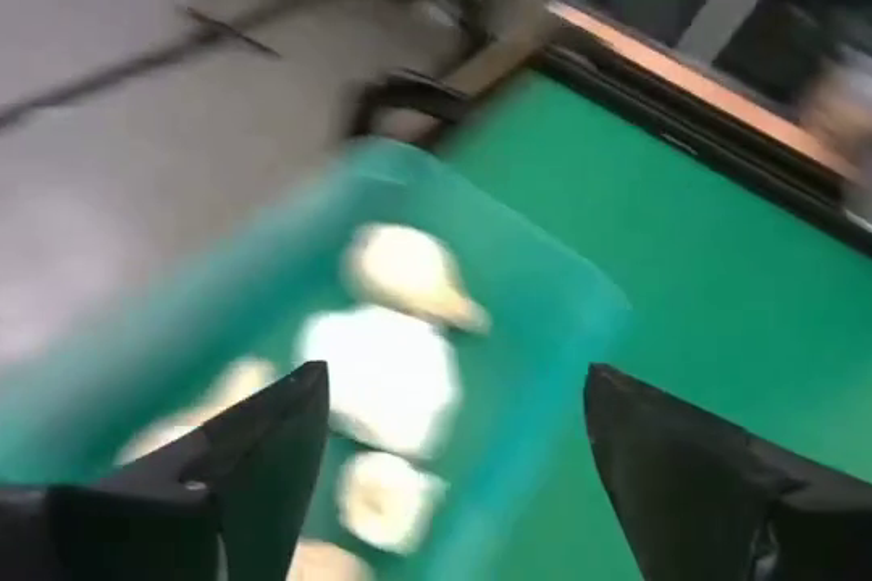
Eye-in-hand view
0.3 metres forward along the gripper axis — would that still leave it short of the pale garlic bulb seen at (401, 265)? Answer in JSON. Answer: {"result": false}
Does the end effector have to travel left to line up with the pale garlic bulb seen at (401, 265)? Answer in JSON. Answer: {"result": true}
